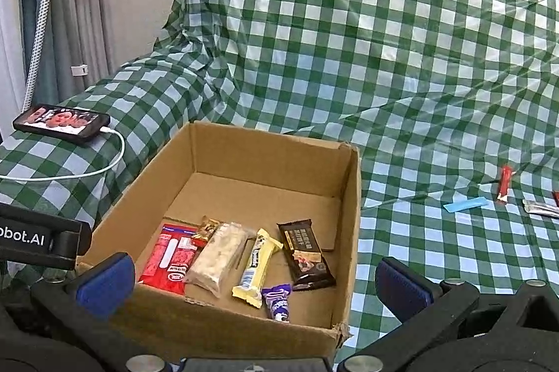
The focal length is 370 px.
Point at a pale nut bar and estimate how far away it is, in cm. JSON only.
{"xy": [218, 255], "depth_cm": 45.0}
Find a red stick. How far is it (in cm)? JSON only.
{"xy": [504, 184], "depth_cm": 62.8}
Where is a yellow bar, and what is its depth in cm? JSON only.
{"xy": [258, 267], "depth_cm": 43.6}
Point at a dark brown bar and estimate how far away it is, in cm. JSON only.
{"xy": [304, 253], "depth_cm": 46.9}
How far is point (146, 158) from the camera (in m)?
0.588
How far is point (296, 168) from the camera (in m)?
0.589
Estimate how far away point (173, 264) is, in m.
0.449
